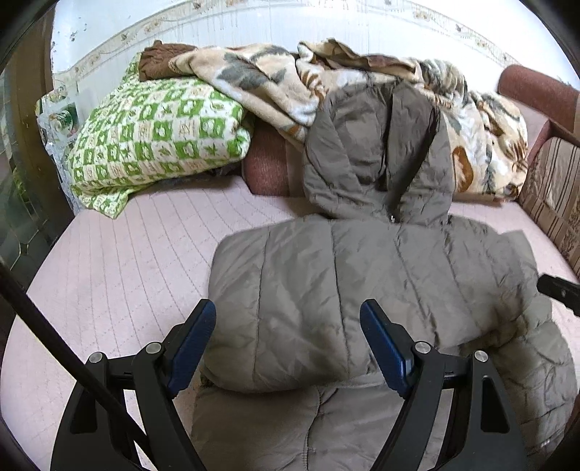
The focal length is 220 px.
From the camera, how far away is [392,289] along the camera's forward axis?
17.4cm

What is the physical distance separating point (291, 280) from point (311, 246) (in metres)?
0.04

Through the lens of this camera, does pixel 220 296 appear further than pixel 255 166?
No

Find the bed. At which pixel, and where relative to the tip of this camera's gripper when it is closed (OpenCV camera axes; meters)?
[109,261], offset (-0.313, -0.001, 0.166)

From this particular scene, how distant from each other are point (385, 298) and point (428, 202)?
22.9 cm

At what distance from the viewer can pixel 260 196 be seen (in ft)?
1.48

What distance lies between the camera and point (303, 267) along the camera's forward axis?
203 millimetres

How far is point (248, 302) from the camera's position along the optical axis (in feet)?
0.61

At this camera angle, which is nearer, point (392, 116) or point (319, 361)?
point (319, 361)

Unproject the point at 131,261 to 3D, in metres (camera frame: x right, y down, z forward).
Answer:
(-0.256, 0.032, 0.297)

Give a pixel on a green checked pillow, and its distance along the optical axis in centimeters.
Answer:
(152, 137), 30.9 centimeters

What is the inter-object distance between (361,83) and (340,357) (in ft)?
1.24

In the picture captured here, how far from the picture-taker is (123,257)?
30.5cm

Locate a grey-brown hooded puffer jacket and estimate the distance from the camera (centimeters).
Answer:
(362,289), 17.7 centimeters

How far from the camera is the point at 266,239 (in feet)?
0.80

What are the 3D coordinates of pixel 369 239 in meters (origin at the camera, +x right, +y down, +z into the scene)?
(0.084, -0.002, 0.221)

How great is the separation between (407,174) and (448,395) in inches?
13.95

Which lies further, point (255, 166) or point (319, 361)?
point (255, 166)

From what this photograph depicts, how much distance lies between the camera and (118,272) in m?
0.28

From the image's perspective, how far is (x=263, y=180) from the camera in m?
0.46
